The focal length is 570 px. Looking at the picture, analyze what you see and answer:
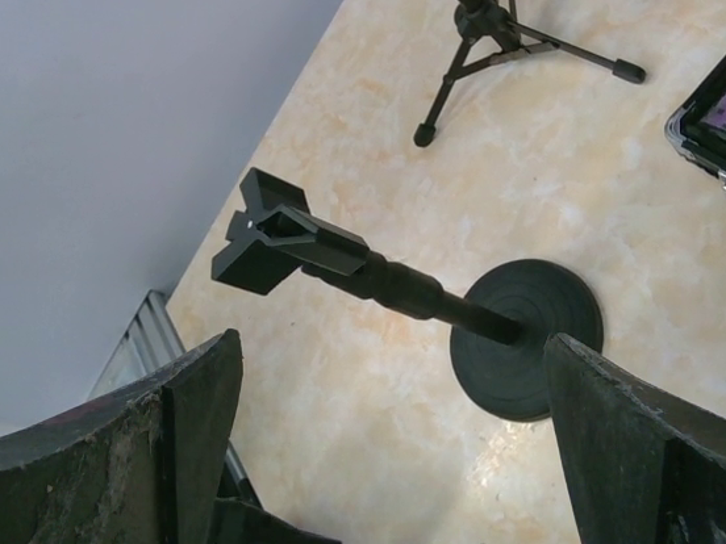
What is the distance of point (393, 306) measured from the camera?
292 millimetres

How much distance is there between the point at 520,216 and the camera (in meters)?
0.416

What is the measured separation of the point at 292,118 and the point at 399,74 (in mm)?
171

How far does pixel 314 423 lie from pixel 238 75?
0.456 meters

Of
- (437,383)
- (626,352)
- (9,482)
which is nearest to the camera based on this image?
(9,482)

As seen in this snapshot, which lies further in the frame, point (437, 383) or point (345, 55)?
point (345, 55)

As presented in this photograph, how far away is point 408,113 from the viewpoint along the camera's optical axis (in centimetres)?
53.9

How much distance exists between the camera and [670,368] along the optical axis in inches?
12.26

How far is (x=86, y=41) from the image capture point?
63.0cm

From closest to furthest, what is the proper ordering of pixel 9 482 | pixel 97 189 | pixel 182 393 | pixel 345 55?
pixel 9 482 < pixel 182 393 < pixel 345 55 < pixel 97 189

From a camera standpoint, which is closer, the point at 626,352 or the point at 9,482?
the point at 9,482

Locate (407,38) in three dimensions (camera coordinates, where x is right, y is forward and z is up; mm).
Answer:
(46, 577, 239)

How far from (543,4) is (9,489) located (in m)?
0.504

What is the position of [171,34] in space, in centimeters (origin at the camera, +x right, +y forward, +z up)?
(-21.9, 66.8, 27.4)

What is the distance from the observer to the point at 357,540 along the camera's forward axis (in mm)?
435

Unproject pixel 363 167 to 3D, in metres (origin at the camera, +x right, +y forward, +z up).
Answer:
(0.002, 0.563, 0.103)

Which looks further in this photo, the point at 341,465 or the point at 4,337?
the point at 4,337

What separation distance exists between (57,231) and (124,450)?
2.334ft

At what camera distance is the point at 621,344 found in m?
0.335

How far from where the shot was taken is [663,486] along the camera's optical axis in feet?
0.259

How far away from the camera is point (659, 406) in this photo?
92 millimetres

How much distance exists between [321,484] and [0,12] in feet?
1.811

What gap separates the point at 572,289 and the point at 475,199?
12.5cm
